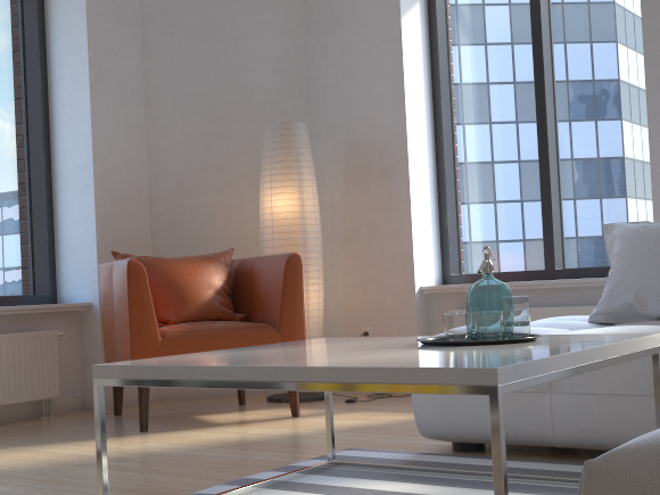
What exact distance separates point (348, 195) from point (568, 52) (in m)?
1.45

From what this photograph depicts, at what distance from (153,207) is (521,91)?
223 centimetres

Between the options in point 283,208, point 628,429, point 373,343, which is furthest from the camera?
point 283,208

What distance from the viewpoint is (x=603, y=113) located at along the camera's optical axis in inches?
223

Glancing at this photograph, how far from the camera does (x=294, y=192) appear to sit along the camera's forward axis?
556 centimetres

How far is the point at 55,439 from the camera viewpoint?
4371mm

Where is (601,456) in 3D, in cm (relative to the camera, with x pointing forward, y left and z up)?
(116, -30, -23)

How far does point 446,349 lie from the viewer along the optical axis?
8.29ft

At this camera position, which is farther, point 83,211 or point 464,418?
point 83,211

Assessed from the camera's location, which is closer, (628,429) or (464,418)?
(628,429)

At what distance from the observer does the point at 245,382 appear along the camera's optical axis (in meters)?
2.26

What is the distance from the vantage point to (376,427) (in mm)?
4415

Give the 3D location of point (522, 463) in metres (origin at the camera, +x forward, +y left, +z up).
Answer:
(3.34, -0.62, -0.70)

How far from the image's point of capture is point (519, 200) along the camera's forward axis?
5.92 metres

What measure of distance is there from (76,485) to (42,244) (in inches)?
105

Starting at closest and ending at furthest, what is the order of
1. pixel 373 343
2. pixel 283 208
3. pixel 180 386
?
pixel 180 386
pixel 373 343
pixel 283 208

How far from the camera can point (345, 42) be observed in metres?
6.01

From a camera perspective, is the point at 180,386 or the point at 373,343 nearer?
the point at 180,386

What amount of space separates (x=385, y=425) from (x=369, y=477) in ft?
4.26

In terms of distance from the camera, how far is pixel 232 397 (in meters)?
5.89

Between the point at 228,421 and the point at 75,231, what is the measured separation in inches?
61.2

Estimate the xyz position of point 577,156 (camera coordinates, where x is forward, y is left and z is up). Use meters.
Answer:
(5.75, -1.36, 0.50)

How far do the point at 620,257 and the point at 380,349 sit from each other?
5.60ft
